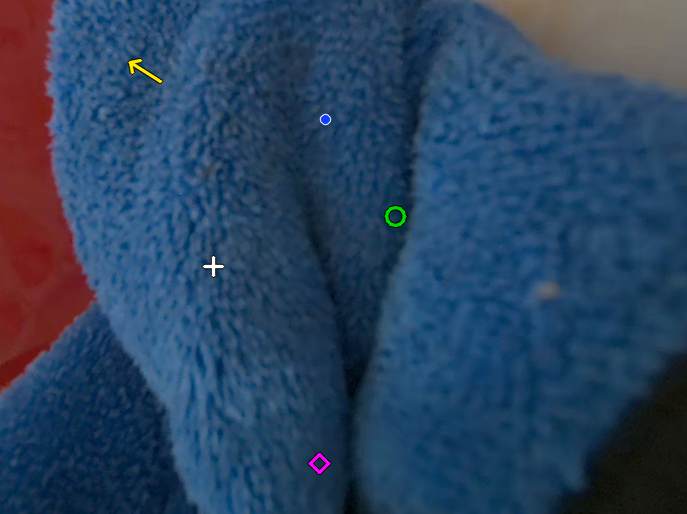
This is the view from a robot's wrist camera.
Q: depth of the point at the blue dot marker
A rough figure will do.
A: 73 millimeters, roughly.
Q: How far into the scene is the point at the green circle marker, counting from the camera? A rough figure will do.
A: 75 millimeters from the camera.
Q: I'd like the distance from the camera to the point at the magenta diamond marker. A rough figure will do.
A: It's 68 millimeters away.
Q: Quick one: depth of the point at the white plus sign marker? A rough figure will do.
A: I'd say 67 millimeters.
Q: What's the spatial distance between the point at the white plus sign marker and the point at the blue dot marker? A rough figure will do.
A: Close to 27 millimeters.
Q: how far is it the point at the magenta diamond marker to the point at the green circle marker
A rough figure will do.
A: It's about 34 millimeters.
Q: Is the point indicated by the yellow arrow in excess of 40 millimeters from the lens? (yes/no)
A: yes
